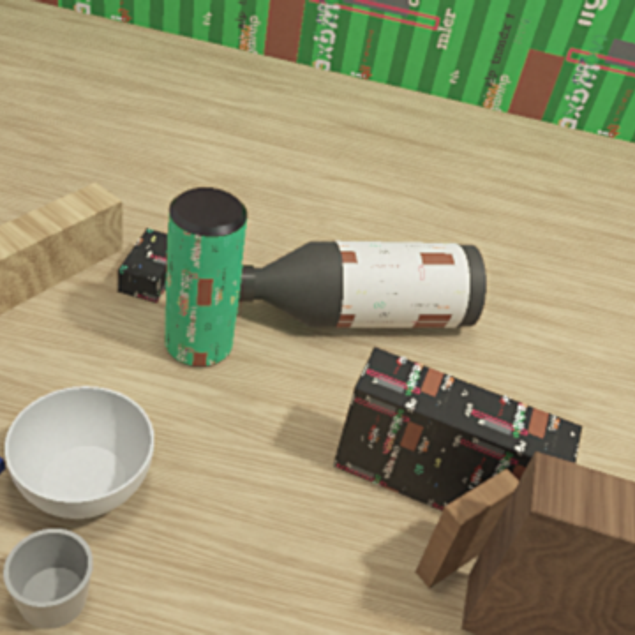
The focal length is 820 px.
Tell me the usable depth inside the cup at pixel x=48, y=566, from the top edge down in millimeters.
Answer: About 32 millimetres
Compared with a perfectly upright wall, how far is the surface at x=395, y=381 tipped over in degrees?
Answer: About 90°
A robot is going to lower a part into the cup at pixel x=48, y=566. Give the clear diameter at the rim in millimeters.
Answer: About 42 millimetres
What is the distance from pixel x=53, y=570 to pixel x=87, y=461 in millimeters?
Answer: About 80 millimetres
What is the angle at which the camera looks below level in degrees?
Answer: About 43°
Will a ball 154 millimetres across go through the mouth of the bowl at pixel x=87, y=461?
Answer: No
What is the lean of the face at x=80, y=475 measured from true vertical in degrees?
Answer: About 90°
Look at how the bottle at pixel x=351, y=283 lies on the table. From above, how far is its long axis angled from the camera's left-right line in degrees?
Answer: About 9°
